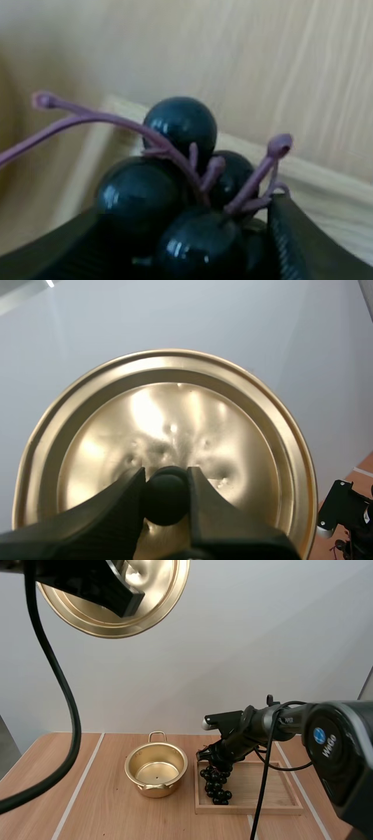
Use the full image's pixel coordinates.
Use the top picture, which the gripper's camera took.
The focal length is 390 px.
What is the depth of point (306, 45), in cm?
19.9
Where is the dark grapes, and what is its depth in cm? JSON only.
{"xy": [184, 123], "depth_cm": 11.1}
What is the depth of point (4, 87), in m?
0.196
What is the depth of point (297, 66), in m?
0.196
